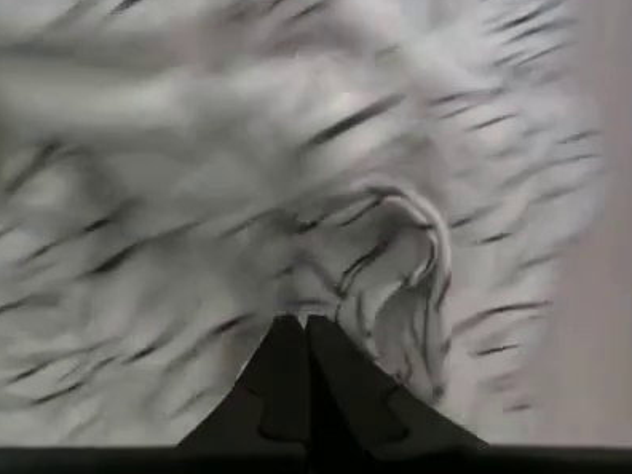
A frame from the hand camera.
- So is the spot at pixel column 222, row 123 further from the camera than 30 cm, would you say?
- no
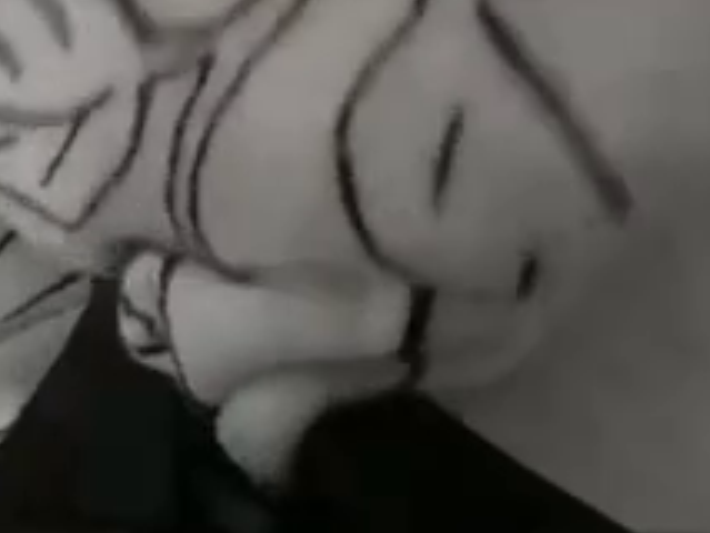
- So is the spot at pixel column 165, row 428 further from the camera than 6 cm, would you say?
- yes
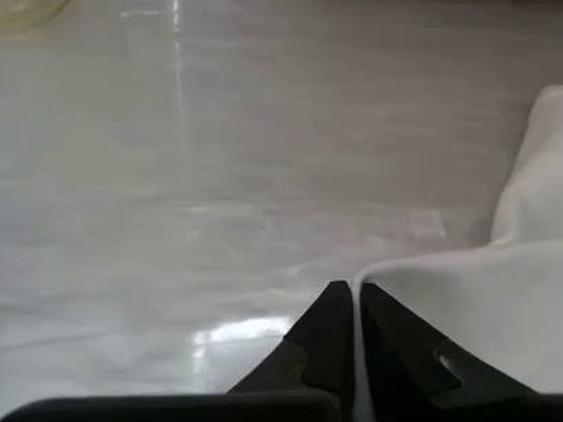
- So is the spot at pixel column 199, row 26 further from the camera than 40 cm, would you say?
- no
